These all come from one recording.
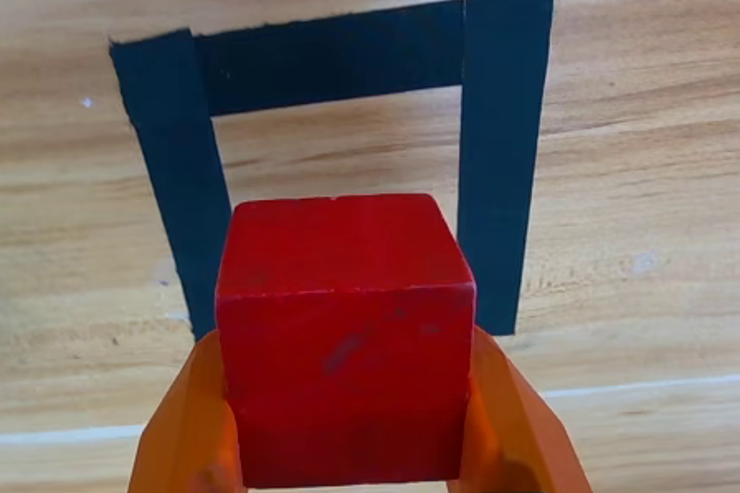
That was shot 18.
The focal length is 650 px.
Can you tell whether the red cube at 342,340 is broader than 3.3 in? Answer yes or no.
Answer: no
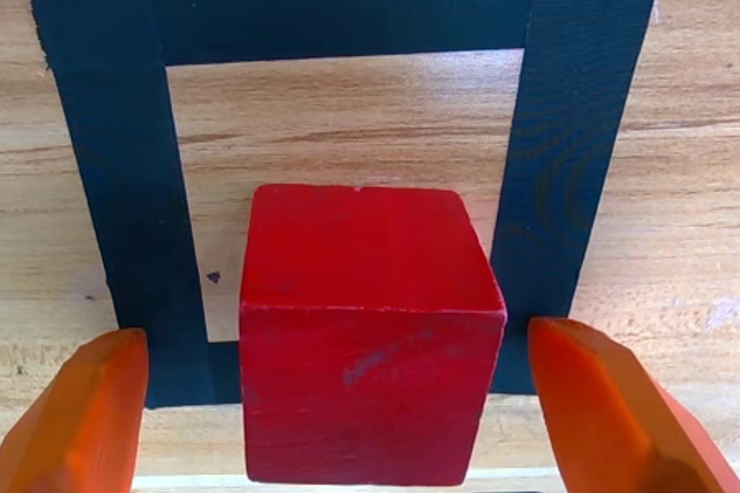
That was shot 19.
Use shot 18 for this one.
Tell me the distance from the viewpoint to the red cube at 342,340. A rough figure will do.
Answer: 4 in.
